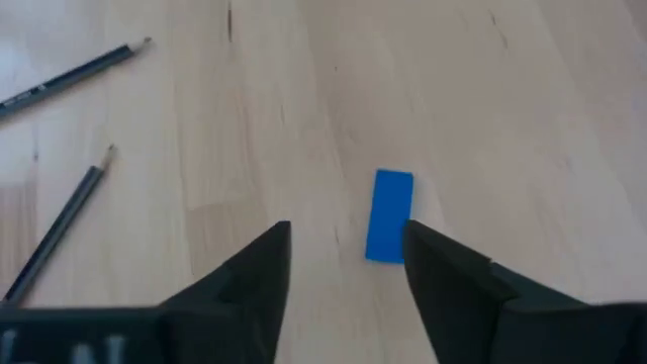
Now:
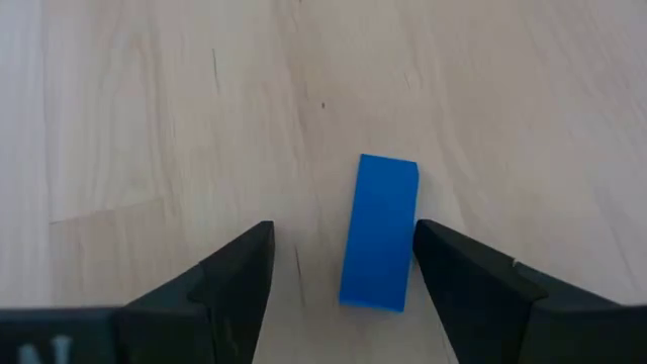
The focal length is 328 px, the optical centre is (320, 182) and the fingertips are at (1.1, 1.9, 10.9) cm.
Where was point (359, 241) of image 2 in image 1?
[375, 228]
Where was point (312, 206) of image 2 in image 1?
[345, 203]
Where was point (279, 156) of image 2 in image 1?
[324, 170]
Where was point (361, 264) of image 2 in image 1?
[377, 238]
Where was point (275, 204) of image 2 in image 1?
[321, 202]
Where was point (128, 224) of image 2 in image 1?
[232, 214]
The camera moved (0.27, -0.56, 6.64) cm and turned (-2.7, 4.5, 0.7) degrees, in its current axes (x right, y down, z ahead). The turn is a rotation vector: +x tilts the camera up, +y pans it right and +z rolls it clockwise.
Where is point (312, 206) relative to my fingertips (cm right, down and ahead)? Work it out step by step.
In image 1: (345, 203)
Lens distortion: small
Without the rotation = (345, 203) rotated by (2.7, -4.5, -0.7) degrees = (319, 187)
Disparity in y = 187 - 206 = -19 px
Pixels from centre = 187 - 182 = 5 px
Depth = (focal length × move down - pixels from centre × move ahead) / disparity = (328 × (-0.56) - 5 × 6.64) / (-19) = (-183.68 - 33.2) / (-19) = -216.88 / (-19) = 11.4 cm
Right of the camera = (x - centre x) × depth / focal length = (312 - 320) × 11.4 / 328 = -0.3 cm
Down from the camera = (y - centre y) × depth / focal length = (206 - 182) × 11.4 / 328 = 0.8 cm
From the fingertips = (right, down, depth) - fingertips = (-0.3, 0.8, 11.4) - (1.1, 1.9, 10.9) = (-1.4, -1.1, 0.5) cm
Between the fingers? maybe
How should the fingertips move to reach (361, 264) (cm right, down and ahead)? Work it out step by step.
In image 1: (377, 238)
Lens distortion: small
Without the rotation = (377, 238) rotated by (2.7, -4.5, -0.7) degrees = (351, 221)
Disparity in y = 221 - 264 = -43 px
Pixels from centre = 221 - 182 = 39 px
Depth = (focal length × move down - pixels from centre × move ahead) / disparity = (328 × (-0.56) - 39 × 6.64) / (-43) = (-183.68 - 258.96) / (-43) = -442.64 / (-43) = 10.3 cm
Right of the camera = (x - centre x) × depth / focal length = (361 - 320) × 10.3 / 328 = 1.3 cm
Down from the camera = (y - centre y) × depth / focal length = (264 - 182) × 10.3 / 328 = 2.6 cm
From the fingertips = (right, down, depth) - fingertips = (1.3, 2.6, 10.3) - (1.1, 1.9, 10.9) = (0.2, 0.7, -0.6) cm
Between the fingers? yes
